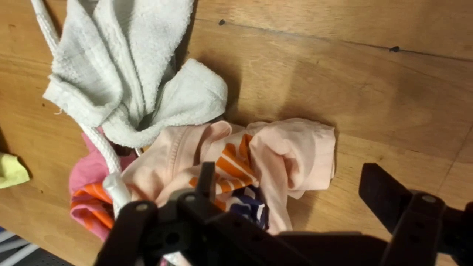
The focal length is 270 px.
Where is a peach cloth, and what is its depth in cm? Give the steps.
Position in the image: (275, 155)
Edges: (152, 144), (328, 186)
Size in pixels = sqrt((328 - 152)**2 + (186 - 144)**2) = 181 px
Physical size ~ 16.4 cm
Depth = focal length * physical size / size in pixels = 270 * 16.4 / 181 = 24.5 cm
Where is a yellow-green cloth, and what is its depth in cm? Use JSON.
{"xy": [13, 173], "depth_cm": 45.2}
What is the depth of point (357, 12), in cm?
20.7
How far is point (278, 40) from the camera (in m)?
0.236
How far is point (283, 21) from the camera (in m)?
0.229
